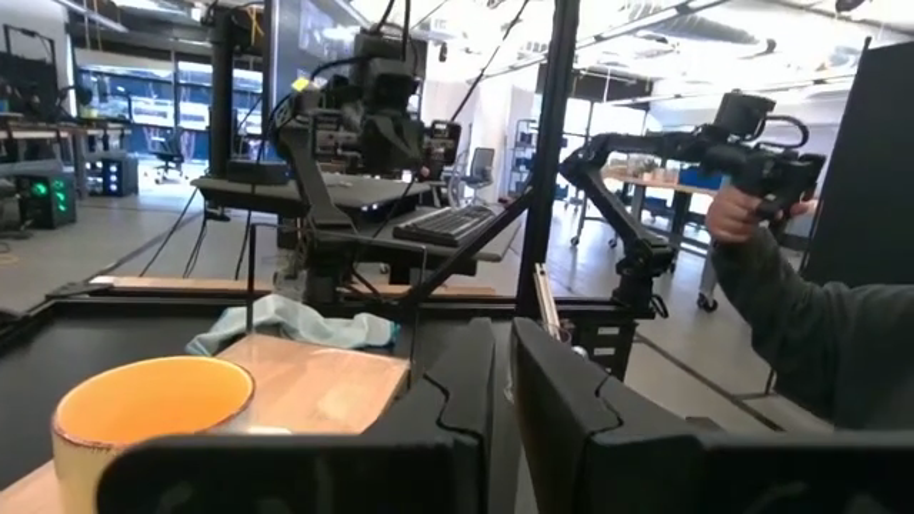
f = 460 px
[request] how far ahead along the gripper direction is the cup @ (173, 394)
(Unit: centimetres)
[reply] 11.7
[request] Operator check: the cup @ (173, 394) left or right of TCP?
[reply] left
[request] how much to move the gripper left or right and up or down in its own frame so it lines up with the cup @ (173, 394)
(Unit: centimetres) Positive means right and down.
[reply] [-17.0, 10.1]
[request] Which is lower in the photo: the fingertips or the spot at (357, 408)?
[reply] the spot at (357, 408)
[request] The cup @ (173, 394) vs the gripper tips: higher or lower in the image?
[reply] lower
